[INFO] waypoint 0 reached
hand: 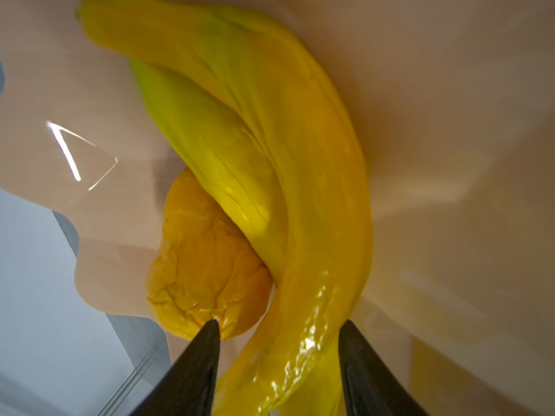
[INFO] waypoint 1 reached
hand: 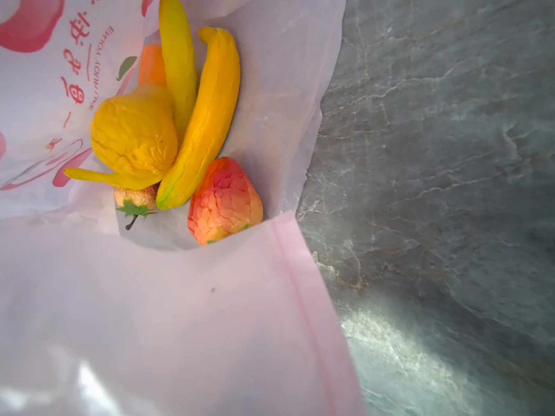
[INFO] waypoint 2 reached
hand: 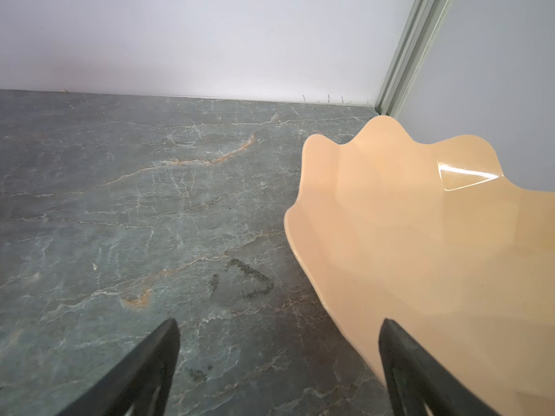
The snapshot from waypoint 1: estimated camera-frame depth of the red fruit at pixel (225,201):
157 millimetres.
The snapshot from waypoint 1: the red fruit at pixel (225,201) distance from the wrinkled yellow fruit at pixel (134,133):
88 millimetres.
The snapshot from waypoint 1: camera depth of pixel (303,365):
70 millimetres.
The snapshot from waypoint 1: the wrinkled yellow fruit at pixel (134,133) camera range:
174 millimetres.
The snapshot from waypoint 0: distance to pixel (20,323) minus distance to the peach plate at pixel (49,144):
296 millimetres.
